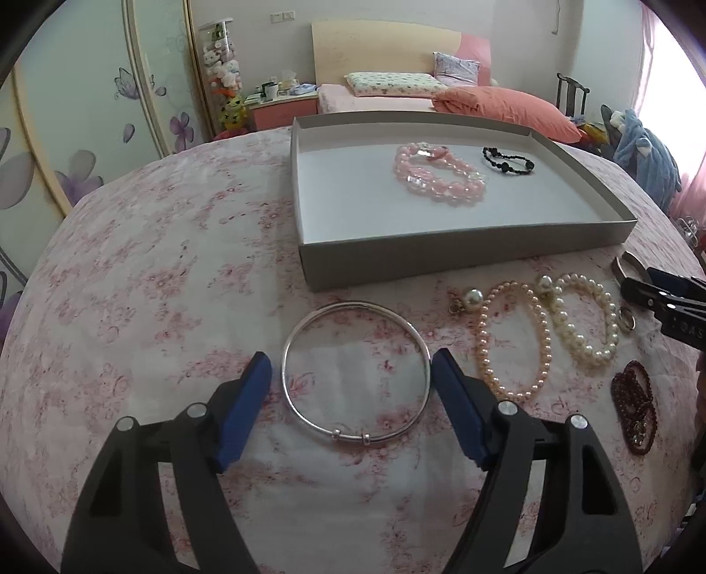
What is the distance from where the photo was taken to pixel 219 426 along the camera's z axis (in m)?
0.06

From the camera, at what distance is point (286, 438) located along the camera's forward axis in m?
0.10

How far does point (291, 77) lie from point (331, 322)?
216.1 centimetres

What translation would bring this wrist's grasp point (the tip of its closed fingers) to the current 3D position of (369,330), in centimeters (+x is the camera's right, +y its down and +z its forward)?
(0.9, -1.4, 0.2)

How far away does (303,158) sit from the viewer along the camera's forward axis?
0.24 m

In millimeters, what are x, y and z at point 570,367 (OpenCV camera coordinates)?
(125, 45, 112)

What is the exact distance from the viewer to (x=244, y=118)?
5.125 ft

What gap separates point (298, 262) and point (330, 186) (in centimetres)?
8.2

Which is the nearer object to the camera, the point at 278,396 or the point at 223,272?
the point at 278,396

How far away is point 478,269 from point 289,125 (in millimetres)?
1891

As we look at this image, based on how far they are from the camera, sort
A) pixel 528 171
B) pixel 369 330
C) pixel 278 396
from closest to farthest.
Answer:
pixel 278 396 → pixel 369 330 → pixel 528 171

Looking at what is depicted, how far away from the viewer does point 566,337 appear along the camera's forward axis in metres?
0.12

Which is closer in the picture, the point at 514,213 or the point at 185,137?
the point at 514,213

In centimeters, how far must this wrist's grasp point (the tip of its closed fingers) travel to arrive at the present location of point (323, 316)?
2.6

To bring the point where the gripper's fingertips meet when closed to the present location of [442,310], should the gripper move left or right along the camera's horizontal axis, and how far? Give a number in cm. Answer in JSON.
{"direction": "right", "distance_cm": 4.8}

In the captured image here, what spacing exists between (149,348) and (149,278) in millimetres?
61

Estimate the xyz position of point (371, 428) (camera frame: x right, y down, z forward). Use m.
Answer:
(0.008, 0.059, 0.104)

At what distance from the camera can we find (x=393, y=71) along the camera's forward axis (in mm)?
1578

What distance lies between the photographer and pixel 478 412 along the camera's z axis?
0.07 meters

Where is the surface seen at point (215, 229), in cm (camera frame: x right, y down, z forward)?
(-10.4, -4.5, 18.5)

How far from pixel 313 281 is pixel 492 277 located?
10.7 cm

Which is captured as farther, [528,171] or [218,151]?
[218,151]

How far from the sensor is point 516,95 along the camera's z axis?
0.92 m

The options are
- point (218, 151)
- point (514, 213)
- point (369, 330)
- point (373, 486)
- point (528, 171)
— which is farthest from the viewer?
point (218, 151)

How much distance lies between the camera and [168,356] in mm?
122

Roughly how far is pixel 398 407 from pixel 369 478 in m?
0.03

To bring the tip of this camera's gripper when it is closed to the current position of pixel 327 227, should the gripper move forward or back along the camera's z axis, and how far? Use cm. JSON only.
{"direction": "forward", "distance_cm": 4.7}
